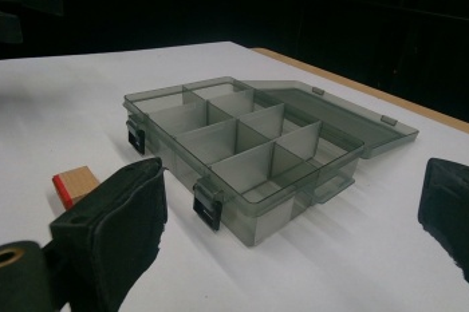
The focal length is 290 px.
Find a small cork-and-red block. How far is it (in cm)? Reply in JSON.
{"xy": [75, 181], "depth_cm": 21.2}
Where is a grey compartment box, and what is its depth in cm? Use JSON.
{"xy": [283, 147], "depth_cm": 23.3}
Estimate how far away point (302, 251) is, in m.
0.20
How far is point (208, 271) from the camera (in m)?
0.18
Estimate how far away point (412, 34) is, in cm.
142.7
